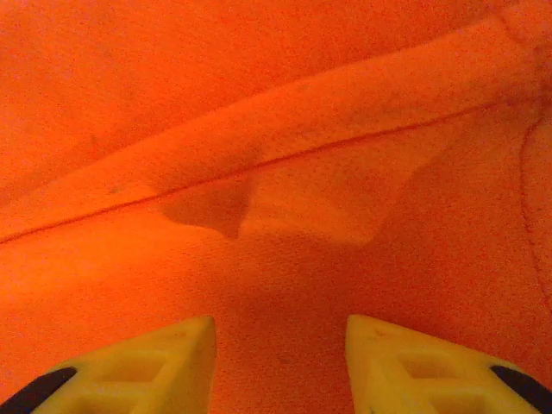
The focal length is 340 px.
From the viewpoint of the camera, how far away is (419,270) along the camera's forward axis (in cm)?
8.7

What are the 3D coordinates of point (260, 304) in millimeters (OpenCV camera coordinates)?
(-6, 30, 99)

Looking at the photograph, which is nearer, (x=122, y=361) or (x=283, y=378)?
(x=122, y=361)

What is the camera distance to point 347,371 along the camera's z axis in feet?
0.310

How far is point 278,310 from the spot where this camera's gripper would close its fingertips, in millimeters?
6

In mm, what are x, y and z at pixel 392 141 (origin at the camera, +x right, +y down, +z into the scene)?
(28, -16, 84)

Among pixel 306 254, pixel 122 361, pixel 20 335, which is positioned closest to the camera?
pixel 122 361

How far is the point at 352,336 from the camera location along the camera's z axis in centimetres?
8.6

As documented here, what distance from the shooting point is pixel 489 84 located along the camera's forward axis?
76mm

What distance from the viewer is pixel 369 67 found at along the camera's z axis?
8.2 centimetres

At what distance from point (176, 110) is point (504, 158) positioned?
8.7cm

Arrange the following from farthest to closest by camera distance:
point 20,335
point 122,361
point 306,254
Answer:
point 20,335
point 306,254
point 122,361

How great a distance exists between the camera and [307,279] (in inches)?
3.71

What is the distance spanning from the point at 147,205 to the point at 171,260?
0.060ft

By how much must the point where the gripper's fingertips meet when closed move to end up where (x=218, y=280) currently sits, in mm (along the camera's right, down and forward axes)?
(-19, -12, 8)

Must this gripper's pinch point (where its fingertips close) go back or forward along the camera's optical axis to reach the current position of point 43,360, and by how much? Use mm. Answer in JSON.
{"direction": "forward", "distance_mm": 29}

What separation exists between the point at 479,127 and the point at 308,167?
1.66 inches

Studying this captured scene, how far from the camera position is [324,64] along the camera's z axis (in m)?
0.085

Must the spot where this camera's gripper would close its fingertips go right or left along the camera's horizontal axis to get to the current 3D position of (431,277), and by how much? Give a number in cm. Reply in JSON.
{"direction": "right", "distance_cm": 3.9}

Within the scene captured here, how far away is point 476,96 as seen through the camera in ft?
0.255

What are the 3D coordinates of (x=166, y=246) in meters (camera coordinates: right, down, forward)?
(-0.035, 0.013, 0.104)

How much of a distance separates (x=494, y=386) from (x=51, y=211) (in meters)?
0.128

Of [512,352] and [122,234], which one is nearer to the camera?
[512,352]

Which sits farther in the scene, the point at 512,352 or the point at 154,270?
the point at 154,270

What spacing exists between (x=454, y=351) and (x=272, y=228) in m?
0.051

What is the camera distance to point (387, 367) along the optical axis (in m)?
0.064

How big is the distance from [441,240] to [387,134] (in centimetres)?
3.0
